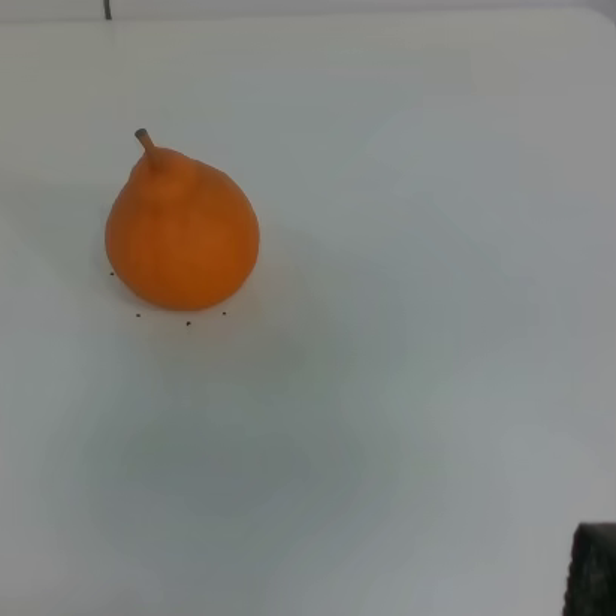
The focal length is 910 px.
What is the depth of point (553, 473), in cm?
41.1
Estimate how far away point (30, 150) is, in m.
0.570
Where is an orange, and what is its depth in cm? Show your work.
Position in the image: (183, 231)
Opposite edges: (115, 200), (251, 273)
Size in the image = sqrt((251 - 115)^2 + (273 - 200)^2) = 154 px
Actual size ≈ 8.0 cm
Distance = focal length * actual size / size in the image = 910 * 8.0 / 154 = 47.3 cm
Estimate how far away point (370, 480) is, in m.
0.408
